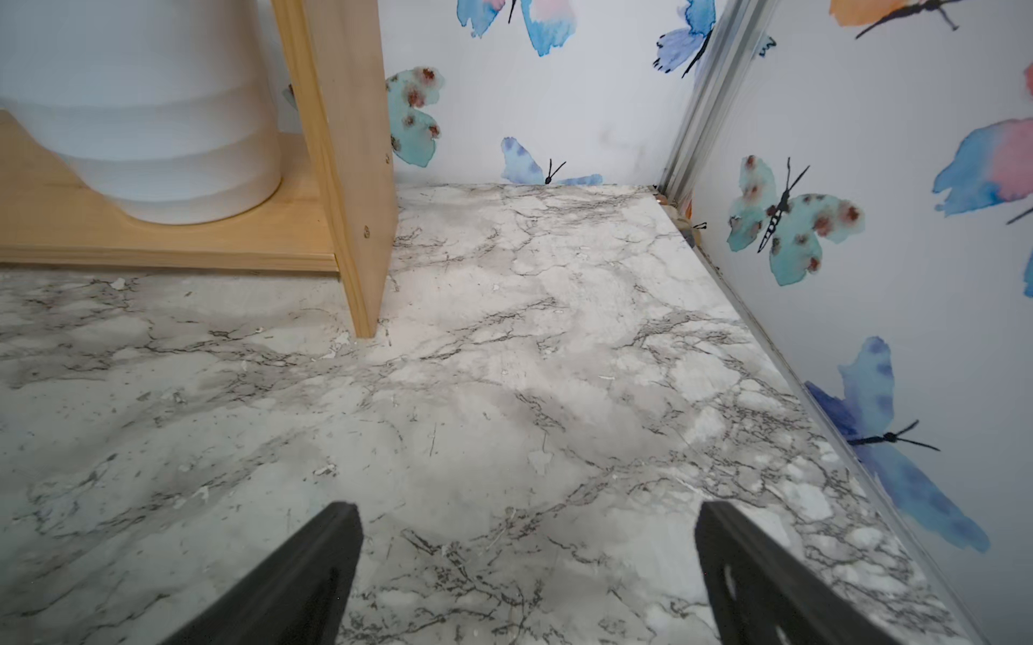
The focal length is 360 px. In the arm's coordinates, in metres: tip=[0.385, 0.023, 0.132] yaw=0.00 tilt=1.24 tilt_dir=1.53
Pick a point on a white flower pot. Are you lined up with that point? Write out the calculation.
White flower pot: pixel (134, 81)
Spot straight below the gripper: (494, 604)
Offset right in the image ≈ -0.171 m
Offset up in the image ≈ 0.144 m
Image right, in the arm's axes = (cos(yaw), sin(yaw)) = (cos(0.00), sin(0.00)) = (1.000, 0.000)
Image up, in the arm's axes = (-sin(yaw), cos(yaw)) = (0.000, 1.000)
Move = offset right · image right + offset up · image up = -0.171 · (1.000, 0.000) + 0.144 · (0.000, 1.000) = (-0.171, 0.144) m
Goal = tip + move = (0.385, 0.023) + (-0.171, 0.144) = (0.214, 0.167) m
Length of the move = √((-0.171)² + 0.144²) = 0.224 m
Lined up (within 0.02 m)? 0.224 ≥ 0.02, so no
